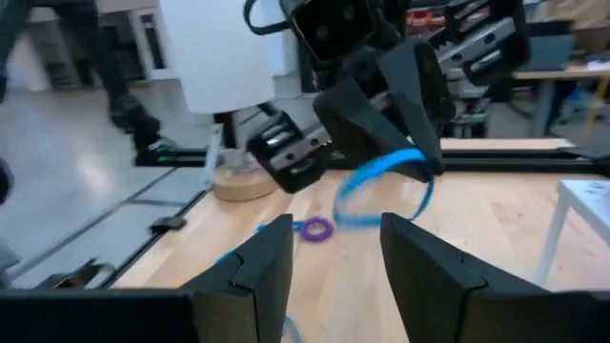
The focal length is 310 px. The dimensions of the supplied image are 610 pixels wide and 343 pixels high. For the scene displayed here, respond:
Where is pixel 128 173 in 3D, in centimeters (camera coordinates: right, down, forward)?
(-179.7, 0.7, 308.1)

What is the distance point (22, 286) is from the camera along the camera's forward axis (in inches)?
67.82

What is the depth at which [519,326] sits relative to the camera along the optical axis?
45mm

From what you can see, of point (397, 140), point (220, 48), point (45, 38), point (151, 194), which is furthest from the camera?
point (45, 38)

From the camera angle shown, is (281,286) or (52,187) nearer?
(281,286)

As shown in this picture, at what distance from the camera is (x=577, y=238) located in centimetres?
40.3

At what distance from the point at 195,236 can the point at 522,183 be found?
572 mm

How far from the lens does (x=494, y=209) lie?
0.482 m

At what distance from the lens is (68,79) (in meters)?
5.132

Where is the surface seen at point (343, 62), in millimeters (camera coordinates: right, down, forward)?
(24, -72, 199)

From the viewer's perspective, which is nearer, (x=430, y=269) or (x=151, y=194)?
(x=430, y=269)

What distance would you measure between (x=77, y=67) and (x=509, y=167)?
6.517 metres

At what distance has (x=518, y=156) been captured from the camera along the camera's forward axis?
1.995ft

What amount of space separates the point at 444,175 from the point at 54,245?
2.495m

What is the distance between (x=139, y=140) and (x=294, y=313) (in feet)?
2.104

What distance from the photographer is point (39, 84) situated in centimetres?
504.0

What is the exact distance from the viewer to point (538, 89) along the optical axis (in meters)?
2.125
